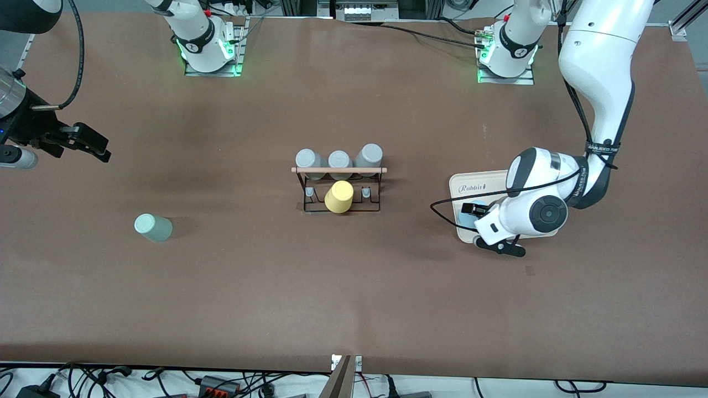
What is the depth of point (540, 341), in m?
0.984
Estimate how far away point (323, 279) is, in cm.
104.1
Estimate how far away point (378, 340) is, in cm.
98.7
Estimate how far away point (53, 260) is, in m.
1.060
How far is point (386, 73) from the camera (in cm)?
126.0
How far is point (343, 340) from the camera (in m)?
0.984
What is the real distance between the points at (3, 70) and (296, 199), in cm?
72.2
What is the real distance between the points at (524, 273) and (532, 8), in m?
0.747
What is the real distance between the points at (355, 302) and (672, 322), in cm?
88.1
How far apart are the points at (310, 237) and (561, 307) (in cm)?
74.1
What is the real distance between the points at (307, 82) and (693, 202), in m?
1.290
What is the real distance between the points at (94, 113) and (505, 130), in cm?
138.0
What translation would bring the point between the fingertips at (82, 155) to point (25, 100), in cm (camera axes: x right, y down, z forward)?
2.1, -6.4, -14.2
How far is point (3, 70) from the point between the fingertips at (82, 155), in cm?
21.9
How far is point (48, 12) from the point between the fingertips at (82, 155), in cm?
29.5
